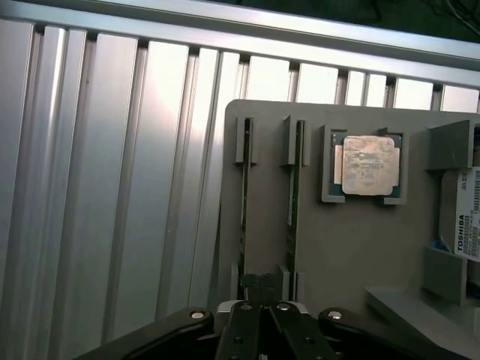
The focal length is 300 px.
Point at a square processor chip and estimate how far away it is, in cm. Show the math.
Position in the image: (367, 165)
Opposite edges: (370, 136), (370, 195)
Apparent span = 195 − 136 = 59 px
True span ≈ 4.3 cm
Depth = focal length × true span / apparent span = 300 × 4.3 / 59 = 21.9 cm
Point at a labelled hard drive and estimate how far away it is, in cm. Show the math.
Position in the image: (469, 217)
Opposite edges: (459, 171), (459, 256)
Apparent span = 256 − 171 = 85 px
True span ≈ 5.9 cm
Depth = focal length × true span / apparent span = 300 × 5.9 / 85 = 20.8 cm
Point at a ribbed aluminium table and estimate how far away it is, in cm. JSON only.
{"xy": [112, 187], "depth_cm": 22.7}
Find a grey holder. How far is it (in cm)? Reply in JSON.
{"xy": [337, 247], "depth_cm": 22.7}
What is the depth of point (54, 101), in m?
0.225
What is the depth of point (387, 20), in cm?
108.2
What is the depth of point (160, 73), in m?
0.227
